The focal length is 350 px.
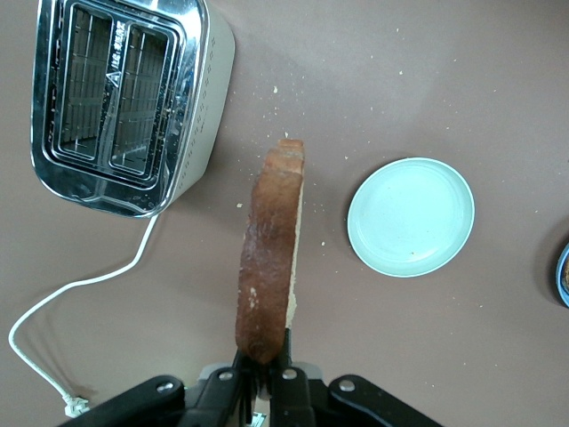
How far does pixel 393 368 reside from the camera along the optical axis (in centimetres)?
65.6

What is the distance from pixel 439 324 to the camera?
623mm

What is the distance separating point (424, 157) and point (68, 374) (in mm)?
764

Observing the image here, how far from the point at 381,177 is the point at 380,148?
0.146 feet

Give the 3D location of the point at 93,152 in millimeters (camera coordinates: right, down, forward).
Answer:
(-199, -67, 352)

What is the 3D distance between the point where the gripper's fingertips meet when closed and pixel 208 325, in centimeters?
50.1

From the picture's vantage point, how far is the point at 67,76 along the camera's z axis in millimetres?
330

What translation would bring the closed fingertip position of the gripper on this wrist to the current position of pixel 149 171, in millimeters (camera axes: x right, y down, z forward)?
(-132, -110, 191)

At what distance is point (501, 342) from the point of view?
63.5cm

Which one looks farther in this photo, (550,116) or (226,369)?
(550,116)

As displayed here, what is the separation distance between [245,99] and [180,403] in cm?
45.8

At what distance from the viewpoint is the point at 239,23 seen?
18.57 inches

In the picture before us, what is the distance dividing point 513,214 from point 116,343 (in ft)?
2.412

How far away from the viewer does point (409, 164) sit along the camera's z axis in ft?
1.709

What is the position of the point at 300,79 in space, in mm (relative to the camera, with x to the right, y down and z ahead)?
(18, -198, 494)

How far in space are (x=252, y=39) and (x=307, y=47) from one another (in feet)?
0.255

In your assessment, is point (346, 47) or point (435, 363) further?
point (435, 363)

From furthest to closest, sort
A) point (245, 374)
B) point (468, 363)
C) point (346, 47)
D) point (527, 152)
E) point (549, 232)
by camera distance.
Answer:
point (468, 363), point (549, 232), point (527, 152), point (346, 47), point (245, 374)

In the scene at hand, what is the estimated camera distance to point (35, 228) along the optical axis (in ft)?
1.872

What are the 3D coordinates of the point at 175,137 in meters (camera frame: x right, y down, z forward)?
(-0.111, -0.080, 0.343)

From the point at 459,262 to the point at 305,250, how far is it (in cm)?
26.4

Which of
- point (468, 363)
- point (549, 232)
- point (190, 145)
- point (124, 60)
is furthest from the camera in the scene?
point (468, 363)

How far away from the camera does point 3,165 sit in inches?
21.13

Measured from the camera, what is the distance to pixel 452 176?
523mm

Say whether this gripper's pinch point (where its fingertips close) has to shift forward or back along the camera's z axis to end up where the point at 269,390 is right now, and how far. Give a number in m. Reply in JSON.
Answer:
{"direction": "back", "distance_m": 0.037}

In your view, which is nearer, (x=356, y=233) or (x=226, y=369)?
(x=226, y=369)

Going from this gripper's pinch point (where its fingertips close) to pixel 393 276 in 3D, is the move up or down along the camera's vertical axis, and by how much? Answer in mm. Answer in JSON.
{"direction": "down", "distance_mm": 36}
